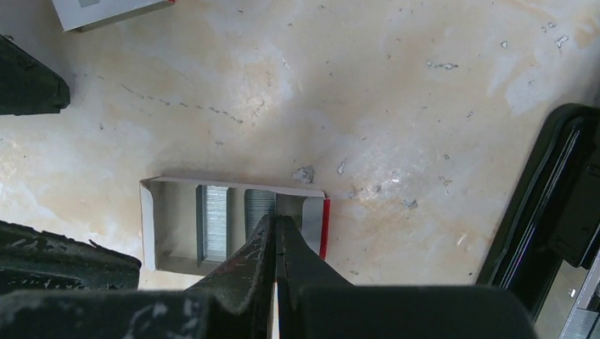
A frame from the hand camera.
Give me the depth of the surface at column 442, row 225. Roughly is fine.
149 millimetres.
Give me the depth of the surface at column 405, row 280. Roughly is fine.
157 millimetres.
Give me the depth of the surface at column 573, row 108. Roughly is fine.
130 millimetres.
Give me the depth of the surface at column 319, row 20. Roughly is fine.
130 millimetres.
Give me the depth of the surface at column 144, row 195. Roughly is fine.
140 millimetres.
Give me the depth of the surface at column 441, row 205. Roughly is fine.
147 millimetres.
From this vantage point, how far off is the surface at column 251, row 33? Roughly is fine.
132 millimetres.
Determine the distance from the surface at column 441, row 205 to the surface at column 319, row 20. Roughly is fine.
85 millimetres.
